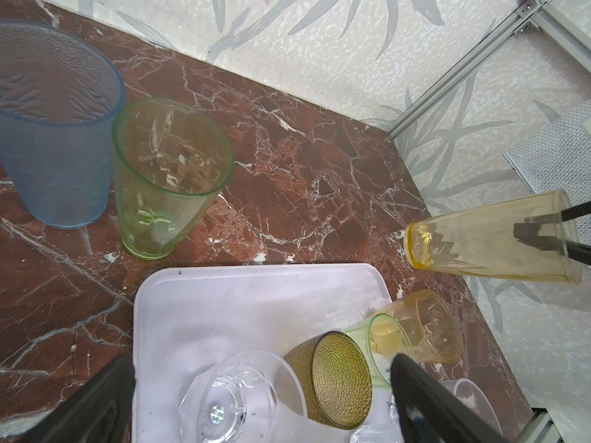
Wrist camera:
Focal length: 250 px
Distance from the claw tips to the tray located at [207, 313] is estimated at 194 millimetres.
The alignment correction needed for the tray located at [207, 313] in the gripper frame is 62 millimetres to the left and 116 millimetres down.
